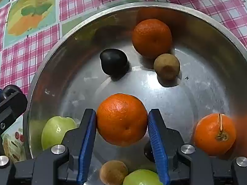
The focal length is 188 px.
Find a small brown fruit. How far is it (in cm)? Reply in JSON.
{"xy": [167, 66], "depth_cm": 16.8}
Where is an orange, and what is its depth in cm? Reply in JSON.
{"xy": [121, 120], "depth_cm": 11.2}
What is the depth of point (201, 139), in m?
0.134
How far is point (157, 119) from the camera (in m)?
0.104
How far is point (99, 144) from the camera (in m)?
0.180
